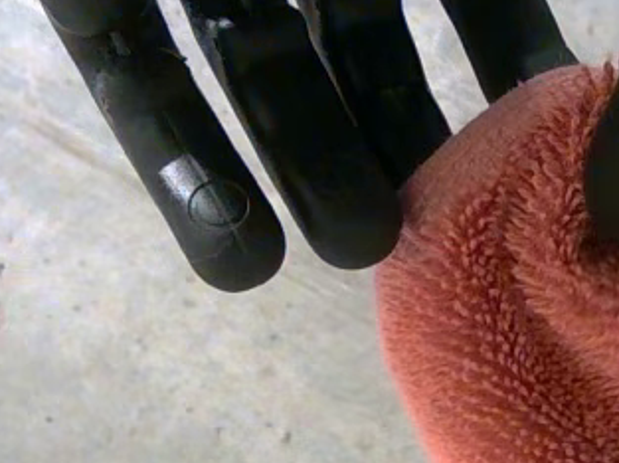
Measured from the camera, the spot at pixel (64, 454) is 68.8 centimetres away.
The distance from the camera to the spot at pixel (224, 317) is 72.4 centimetres.
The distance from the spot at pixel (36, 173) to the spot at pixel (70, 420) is 23.8 centimetres.
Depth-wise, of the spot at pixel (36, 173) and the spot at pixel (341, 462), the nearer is the spot at pixel (341, 462).
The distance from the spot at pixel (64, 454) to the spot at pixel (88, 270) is 16.4 centimetres.
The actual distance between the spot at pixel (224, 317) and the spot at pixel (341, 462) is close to 16.8 centimetres.
